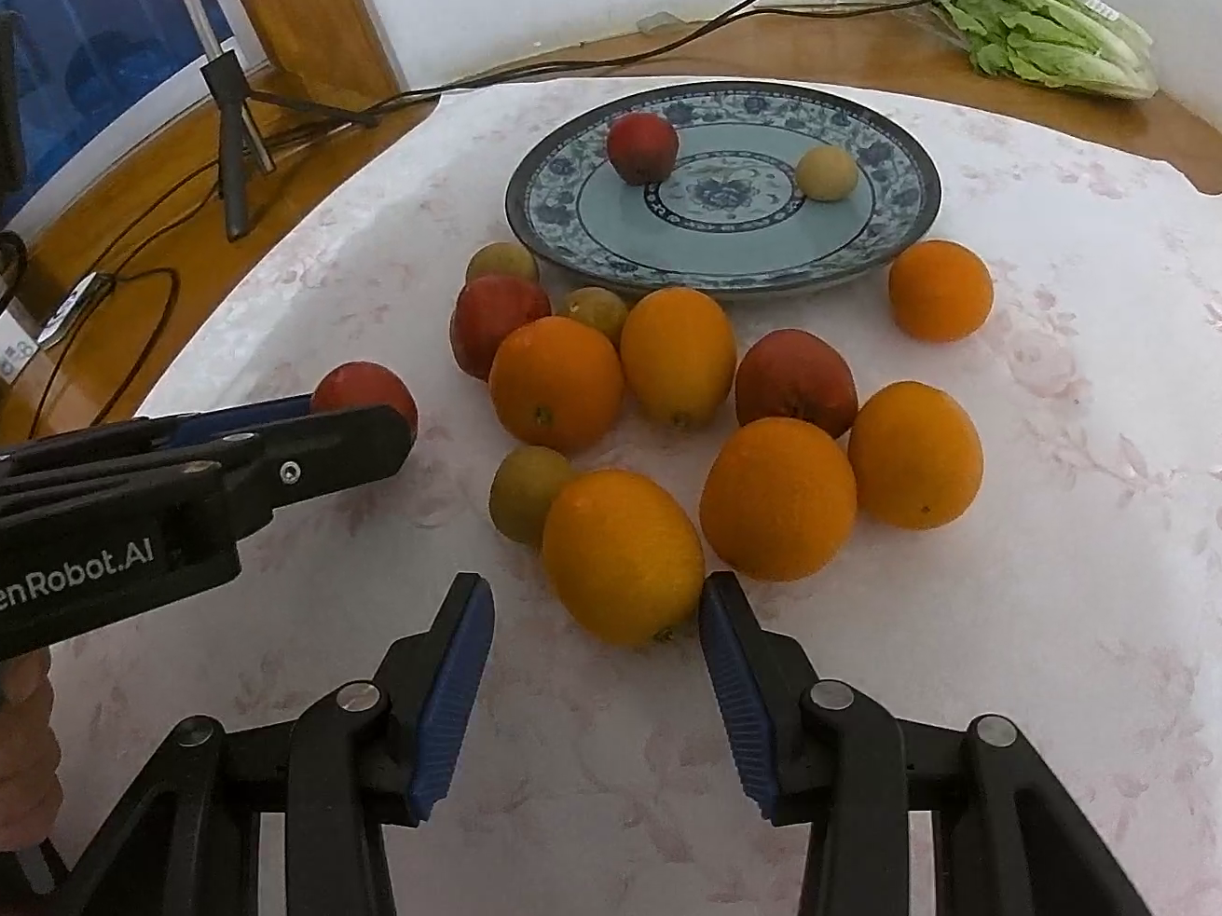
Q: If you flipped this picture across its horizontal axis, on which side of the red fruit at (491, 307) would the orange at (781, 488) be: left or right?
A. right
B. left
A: A. right
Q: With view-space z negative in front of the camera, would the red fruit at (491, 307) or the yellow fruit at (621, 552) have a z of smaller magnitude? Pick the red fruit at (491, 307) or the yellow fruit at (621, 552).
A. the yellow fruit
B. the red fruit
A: A. the yellow fruit
